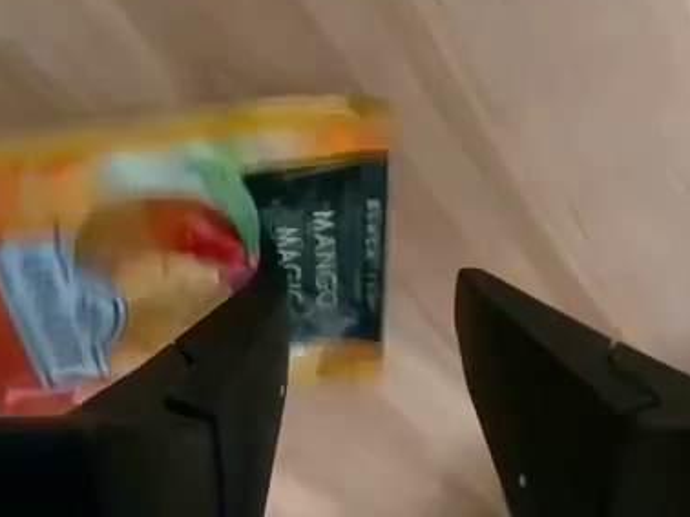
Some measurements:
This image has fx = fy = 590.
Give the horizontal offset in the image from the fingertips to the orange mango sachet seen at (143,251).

left by 43 millimetres

